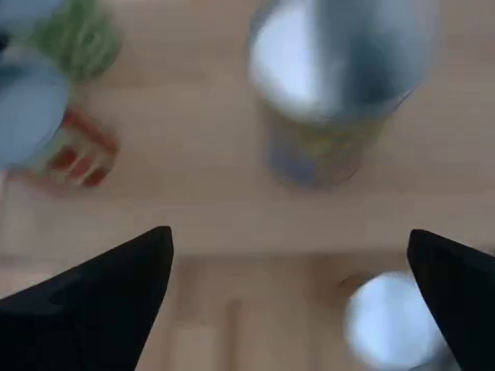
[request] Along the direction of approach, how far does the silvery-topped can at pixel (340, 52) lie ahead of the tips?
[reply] 3.7 cm.
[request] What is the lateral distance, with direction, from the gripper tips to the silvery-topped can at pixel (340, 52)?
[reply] Right 1.7 cm.
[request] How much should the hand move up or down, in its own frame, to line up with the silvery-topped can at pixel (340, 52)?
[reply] Up 6.1 cm.
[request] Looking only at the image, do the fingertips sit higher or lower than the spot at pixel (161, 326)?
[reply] Higher.
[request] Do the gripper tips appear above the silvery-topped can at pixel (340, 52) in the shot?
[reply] No.
